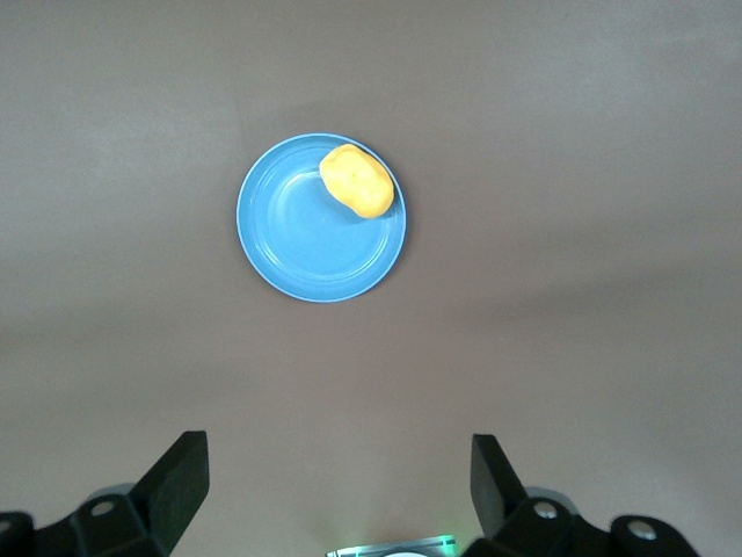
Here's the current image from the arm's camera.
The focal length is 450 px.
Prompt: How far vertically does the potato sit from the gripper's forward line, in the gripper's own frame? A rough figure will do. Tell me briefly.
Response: Just 13 cm up.

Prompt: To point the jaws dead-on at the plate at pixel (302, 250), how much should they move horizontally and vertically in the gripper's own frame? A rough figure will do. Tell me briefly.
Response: I'd say 7 cm left and 5 cm up.

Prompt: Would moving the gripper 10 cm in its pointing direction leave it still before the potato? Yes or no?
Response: Yes.

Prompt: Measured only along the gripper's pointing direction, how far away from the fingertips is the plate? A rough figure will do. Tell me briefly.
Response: Something like 40 cm.

